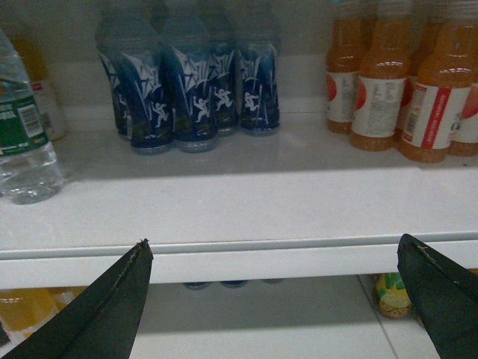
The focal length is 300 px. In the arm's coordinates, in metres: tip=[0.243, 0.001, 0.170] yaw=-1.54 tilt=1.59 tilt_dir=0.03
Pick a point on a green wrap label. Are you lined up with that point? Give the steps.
Green wrap label: pixel (22, 142)
Spot straight below the gripper: below the picture
Offset right in the picture ~ -0.241 m
Offset up in the picture ~ 0.221 m
Picture right, in the arm's axes = (cos(yaw), sin(yaw)) = (cos(-1.54), sin(-1.54)) = (0.031, -1.000)
Picture up, in the arm's axes = (-sin(yaw), cos(yaw)) = (1.000, 0.031)
Move = offset right * picture right + offset up * picture up = -0.241 * (0.031, -1.000) + 0.221 * (1.000, 0.031) = (0.214, 0.248) m
New position = tip + move = (0.243, 0.001) + (0.214, 0.248) = (0.457, 0.249) m
Length of the move = sqrt(0.214**2 + 0.248**2) = 0.328 m
Lined up (within 0.02 m)? 0.328 >= 0.02, so no
